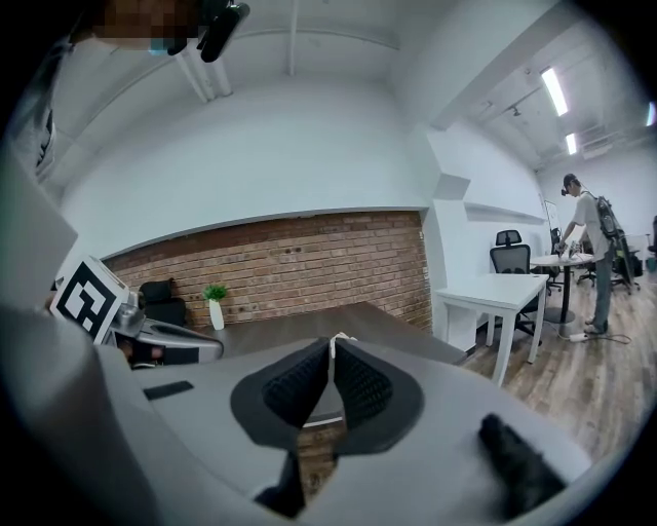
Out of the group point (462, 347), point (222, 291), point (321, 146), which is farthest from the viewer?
point (462, 347)

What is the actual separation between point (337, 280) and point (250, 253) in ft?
2.143

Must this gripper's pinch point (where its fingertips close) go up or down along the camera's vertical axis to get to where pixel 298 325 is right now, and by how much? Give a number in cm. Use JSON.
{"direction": "down", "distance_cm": 30.4}

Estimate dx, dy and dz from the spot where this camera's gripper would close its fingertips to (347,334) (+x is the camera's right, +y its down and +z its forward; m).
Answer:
(0.082, 0.266, 0.552)

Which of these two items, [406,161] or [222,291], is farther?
[406,161]

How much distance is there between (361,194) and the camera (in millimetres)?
1042

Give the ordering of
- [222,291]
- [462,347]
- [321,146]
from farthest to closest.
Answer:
[462,347] → [321,146] → [222,291]

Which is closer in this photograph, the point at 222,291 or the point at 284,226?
the point at 222,291

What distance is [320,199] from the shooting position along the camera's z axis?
0.989 metres

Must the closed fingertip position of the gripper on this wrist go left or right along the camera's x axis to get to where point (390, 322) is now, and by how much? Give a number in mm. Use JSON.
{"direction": "right", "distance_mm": 299}

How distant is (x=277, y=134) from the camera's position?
951 mm

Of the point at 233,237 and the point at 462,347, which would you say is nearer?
the point at 233,237

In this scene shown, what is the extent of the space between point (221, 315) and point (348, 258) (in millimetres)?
984

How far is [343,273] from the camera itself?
3.730 ft

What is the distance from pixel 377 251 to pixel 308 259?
53.8 cm

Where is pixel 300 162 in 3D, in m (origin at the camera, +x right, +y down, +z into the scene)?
(-0.215, -0.710, 0.974)

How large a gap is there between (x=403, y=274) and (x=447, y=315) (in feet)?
1.568

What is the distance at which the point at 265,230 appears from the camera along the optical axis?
41.46 inches

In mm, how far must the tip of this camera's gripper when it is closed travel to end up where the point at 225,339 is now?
887

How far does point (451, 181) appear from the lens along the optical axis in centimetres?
99.4

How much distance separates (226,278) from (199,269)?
0.781ft

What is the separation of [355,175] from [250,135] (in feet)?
2.876

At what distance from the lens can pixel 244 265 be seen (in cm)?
102.0

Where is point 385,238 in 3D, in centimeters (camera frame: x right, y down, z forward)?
(44.3, -19.8, 120.9)

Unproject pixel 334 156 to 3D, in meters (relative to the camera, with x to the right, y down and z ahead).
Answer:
(0.025, -0.791, 1.019)

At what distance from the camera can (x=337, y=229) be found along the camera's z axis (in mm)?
1142

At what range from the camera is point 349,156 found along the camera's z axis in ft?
3.417
